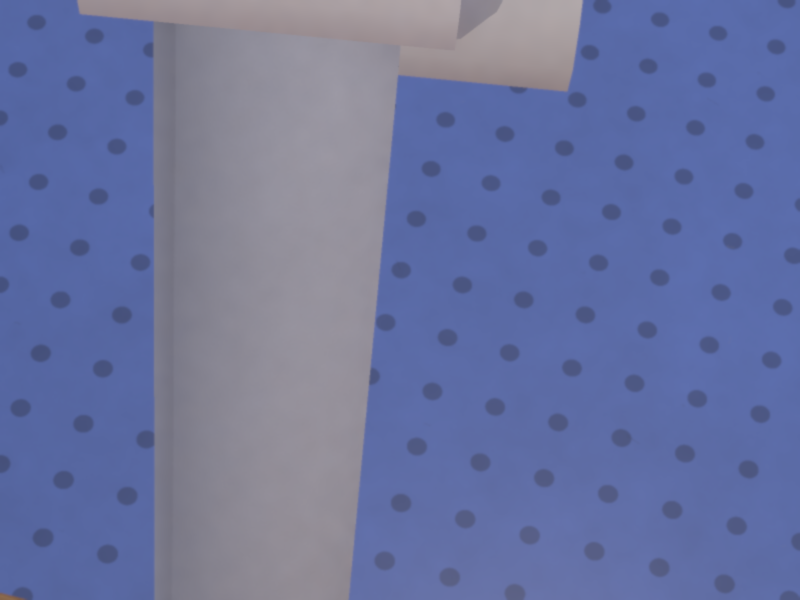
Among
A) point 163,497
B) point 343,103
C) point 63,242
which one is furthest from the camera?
point 63,242

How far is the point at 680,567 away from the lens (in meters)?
2.132

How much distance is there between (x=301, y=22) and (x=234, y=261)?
0.080m

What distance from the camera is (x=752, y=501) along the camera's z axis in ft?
7.100

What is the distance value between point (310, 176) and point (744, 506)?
5.294 ft

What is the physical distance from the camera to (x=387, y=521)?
7.016 feet

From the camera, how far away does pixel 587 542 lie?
2139 mm

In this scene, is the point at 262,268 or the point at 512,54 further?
the point at 512,54

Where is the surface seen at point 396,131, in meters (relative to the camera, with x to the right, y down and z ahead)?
(-0.003, -0.139, 2.322)

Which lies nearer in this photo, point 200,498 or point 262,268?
point 262,268

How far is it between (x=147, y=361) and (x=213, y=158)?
1.626 m

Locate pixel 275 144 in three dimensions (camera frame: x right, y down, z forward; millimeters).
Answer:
(-25, -32, 573)

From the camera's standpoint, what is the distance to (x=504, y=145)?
2320 millimetres

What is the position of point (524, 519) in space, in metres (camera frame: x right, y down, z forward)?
(0.095, 0.167, 2.146)

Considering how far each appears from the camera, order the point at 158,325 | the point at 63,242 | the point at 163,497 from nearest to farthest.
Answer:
the point at 158,325 → the point at 163,497 → the point at 63,242

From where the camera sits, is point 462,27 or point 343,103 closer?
point 343,103

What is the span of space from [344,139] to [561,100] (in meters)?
1.778

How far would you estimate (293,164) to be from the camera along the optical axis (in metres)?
0.579

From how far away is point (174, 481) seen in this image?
67.9cm

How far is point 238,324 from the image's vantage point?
0.620 meters

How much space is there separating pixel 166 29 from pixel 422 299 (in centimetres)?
167.5

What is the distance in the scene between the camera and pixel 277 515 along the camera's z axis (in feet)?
2.220

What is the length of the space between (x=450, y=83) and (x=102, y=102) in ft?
0.947
